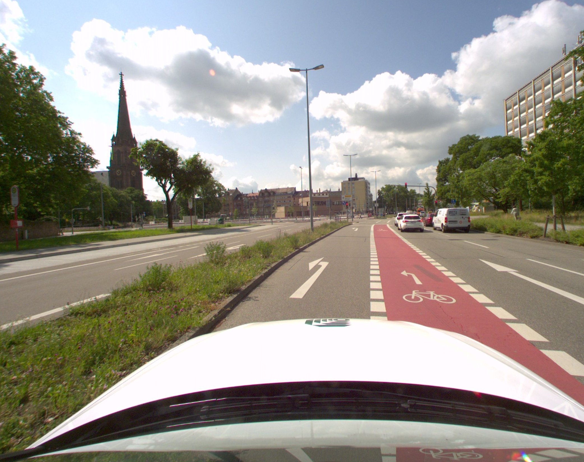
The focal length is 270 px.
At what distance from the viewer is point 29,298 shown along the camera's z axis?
676 cm

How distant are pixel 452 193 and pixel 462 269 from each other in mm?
23262

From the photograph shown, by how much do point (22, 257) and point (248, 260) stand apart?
519 inches

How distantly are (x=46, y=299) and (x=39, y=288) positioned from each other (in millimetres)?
1914

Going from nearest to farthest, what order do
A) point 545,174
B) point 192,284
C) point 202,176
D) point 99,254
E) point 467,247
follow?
point 192,284
point 467,247
point 545,174
point 99,254
point 202,176

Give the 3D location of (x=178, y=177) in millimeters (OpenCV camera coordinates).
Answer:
(-13292, -6410, 34367)

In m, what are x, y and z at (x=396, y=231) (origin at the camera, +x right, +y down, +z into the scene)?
(9.06, 0.01, 22.44)

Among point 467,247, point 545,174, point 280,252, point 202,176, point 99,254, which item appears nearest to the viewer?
point 280,252

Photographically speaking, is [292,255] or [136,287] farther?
[292,255]

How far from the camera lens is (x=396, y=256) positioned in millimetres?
9535

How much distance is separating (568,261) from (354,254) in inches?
258

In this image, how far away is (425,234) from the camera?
17.7 m

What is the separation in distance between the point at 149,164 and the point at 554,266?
1447 inches

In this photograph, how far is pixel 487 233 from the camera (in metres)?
17.3

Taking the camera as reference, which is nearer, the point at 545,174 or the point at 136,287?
the point at 136,287

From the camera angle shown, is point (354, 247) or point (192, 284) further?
point (354, 247)

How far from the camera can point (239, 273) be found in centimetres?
610

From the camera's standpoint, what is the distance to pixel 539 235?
1308 centimetres

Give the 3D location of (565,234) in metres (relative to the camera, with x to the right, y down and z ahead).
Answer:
(11.90, 0.16, 10.53)

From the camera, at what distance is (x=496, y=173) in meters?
35.8

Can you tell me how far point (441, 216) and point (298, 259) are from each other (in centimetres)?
1580

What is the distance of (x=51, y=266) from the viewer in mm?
12963

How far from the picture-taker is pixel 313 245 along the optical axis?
1377 centimetres
